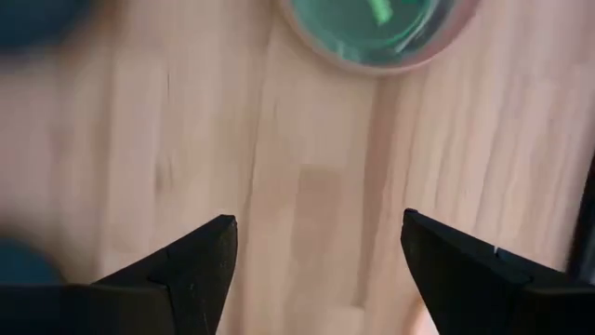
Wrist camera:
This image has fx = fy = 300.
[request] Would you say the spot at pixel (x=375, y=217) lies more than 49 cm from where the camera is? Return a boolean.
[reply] false
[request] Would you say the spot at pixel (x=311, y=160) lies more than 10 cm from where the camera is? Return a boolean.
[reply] true
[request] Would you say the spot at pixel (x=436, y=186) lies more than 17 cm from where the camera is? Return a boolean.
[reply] true
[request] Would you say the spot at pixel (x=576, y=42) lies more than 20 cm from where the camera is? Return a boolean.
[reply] true
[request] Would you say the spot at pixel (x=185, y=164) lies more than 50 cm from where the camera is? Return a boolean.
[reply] false
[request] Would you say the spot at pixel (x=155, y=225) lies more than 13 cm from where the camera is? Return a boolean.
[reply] true
